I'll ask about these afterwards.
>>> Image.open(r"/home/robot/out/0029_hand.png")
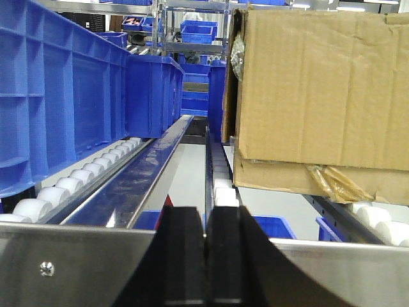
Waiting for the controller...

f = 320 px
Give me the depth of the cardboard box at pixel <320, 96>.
13.1 inches.
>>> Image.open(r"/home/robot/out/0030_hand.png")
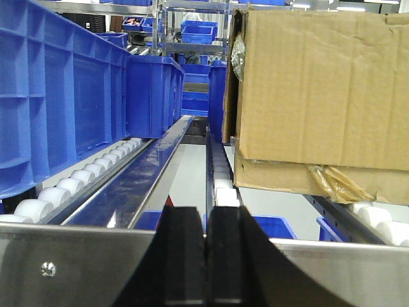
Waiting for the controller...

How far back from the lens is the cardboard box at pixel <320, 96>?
13.0 inches.
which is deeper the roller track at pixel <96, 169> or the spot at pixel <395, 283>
The roller track at pixel <96, 169>.
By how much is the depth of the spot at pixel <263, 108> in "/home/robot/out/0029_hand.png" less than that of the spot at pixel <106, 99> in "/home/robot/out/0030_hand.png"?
6.3 inches.
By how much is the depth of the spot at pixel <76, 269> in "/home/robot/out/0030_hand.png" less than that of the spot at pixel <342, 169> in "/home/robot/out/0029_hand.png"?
5.6 inches.
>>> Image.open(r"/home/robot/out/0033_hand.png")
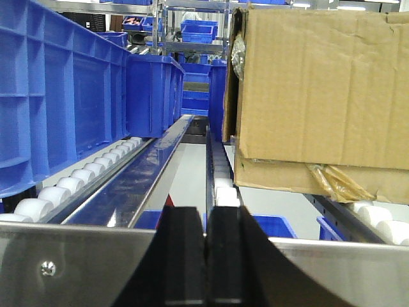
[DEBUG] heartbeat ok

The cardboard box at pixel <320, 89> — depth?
13.0 inches.
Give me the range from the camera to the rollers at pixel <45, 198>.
12.0 inches.
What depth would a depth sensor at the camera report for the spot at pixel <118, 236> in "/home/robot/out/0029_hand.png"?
7.9 inches.
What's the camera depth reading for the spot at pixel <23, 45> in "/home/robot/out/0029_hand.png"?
10.8 inches.
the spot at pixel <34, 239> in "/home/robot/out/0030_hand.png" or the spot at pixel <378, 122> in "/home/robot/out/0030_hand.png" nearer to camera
The spot at pixel <34, 239> in "/home/robot/out/0030_hand.png".
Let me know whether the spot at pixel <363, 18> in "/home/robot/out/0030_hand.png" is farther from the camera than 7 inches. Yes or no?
Yes.
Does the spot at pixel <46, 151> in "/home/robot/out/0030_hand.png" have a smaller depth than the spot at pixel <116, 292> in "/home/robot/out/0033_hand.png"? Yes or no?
No.
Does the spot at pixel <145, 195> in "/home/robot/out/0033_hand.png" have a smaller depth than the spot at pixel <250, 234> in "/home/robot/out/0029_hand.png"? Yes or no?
No.
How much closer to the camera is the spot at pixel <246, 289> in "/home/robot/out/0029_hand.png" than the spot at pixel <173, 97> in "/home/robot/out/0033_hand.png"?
28.5 inches.
